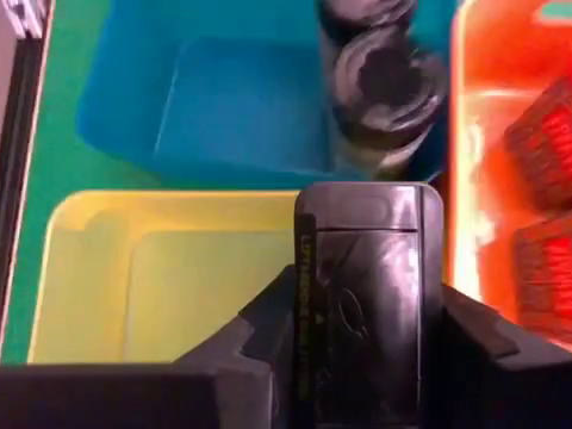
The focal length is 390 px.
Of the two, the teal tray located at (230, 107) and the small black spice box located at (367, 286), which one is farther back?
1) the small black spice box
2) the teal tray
2)

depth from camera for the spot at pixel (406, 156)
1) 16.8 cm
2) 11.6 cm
1)

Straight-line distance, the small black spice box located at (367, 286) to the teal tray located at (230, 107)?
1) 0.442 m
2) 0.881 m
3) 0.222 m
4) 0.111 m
3)

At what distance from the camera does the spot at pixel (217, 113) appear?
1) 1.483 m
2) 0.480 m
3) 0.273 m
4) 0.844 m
3)

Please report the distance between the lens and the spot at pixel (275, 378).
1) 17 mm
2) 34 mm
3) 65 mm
3)

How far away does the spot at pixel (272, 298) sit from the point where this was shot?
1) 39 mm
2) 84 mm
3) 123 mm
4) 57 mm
2)

